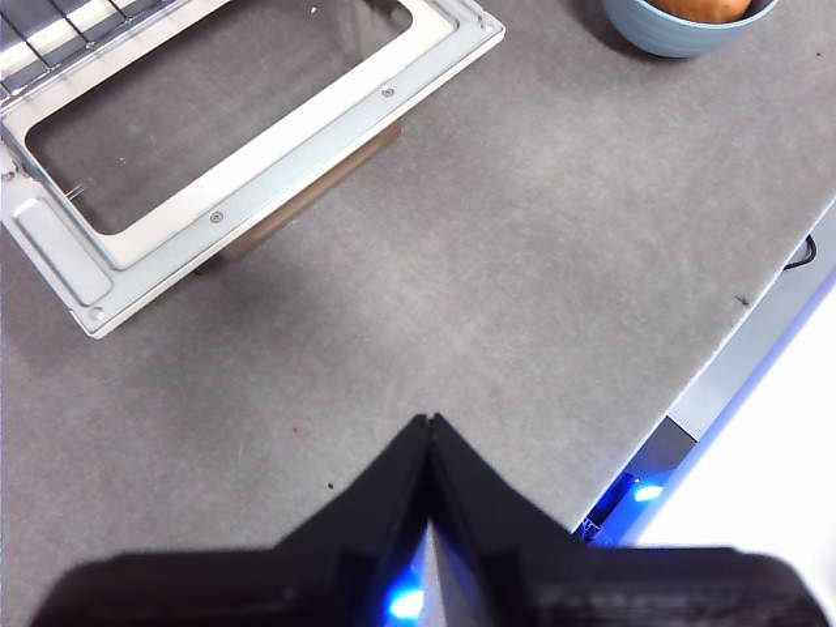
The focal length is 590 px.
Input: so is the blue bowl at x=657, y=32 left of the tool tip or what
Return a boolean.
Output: false
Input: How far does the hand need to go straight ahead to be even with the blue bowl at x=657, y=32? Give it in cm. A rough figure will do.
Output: It's 31 cm.
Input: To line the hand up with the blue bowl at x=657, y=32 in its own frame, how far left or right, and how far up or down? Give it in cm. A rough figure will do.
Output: You'd move 14 cm to the right and 11 cm up.
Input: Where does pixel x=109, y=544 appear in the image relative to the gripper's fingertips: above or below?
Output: In the image, pixel x=109, y=544 is below the gripper's fingertips.
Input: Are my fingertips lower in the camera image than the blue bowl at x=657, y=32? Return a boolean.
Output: True.
